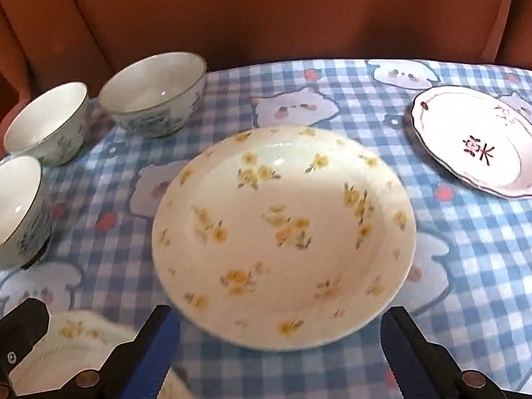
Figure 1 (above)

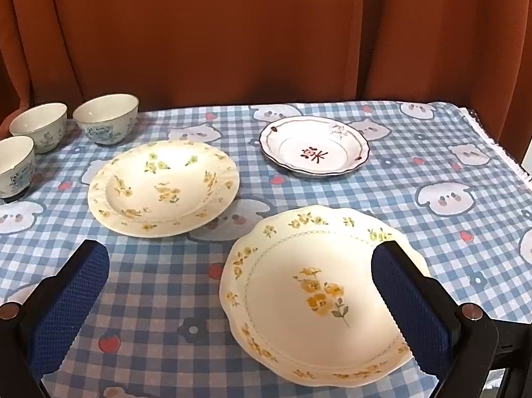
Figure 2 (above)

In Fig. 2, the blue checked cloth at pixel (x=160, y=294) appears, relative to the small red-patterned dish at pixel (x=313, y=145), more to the left.
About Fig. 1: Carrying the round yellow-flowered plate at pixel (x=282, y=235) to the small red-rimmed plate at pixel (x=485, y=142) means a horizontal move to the right in the frame.
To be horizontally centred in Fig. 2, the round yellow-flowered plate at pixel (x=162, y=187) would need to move right.
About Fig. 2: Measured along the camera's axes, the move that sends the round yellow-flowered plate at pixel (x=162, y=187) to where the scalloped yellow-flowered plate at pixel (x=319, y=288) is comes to 7.6 in right, 3.6 in down and 5.6 in back.
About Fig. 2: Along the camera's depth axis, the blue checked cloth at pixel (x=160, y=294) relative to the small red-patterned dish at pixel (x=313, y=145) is closer.
